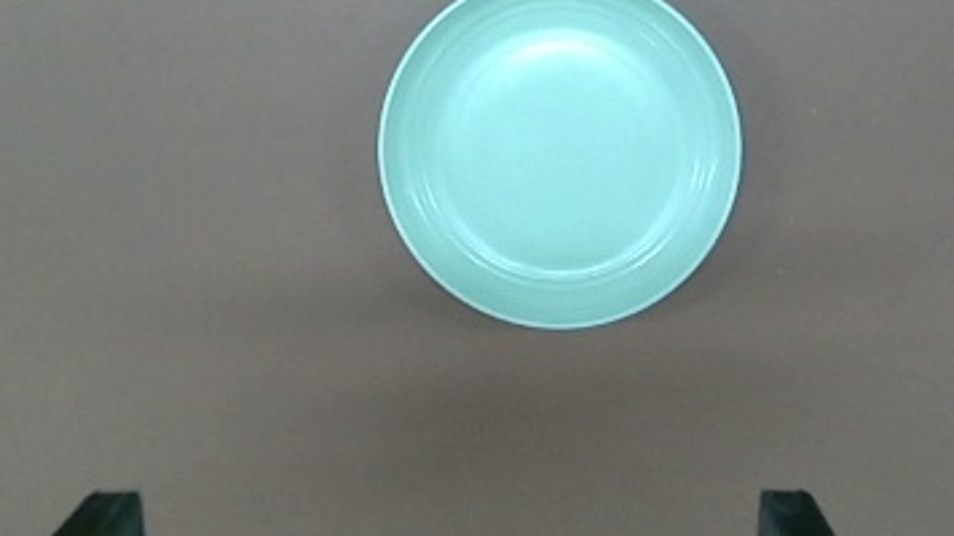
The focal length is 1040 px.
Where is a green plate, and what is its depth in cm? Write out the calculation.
Position in the image: (561, 148)
Endpoints: (433, 22), (685, 274)
Size in pixels = sqrt((685 - 433)^2 + (274 - 22)^2) = 356 px
True size ≈ 19.5 cm
Depth = focal length * true size / size in pixels = 1040 * 19.5 / 356 = 57.0 cm
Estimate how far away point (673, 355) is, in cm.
59.7
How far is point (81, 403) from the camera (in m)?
0.61
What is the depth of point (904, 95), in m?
0.58
